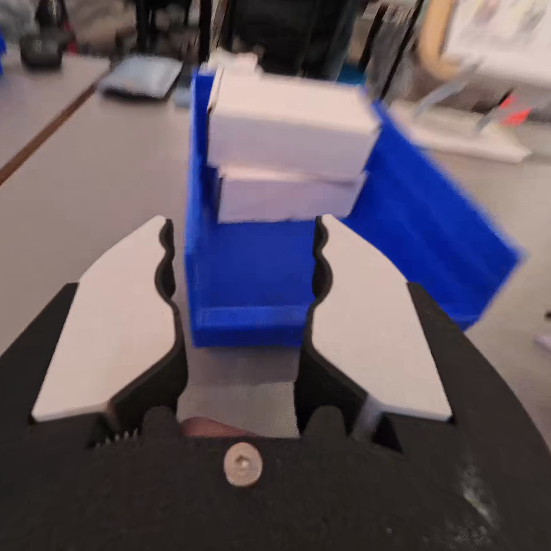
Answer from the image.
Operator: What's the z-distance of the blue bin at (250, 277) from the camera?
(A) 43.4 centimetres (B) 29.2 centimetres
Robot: B
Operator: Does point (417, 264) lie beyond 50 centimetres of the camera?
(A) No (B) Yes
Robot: A
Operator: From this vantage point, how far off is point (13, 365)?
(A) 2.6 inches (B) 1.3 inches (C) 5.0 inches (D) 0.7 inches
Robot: A
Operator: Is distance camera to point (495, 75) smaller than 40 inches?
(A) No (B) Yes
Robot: B
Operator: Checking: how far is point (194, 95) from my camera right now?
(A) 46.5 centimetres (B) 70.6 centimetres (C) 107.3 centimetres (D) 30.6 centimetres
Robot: D
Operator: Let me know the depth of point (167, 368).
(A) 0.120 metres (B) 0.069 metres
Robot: B
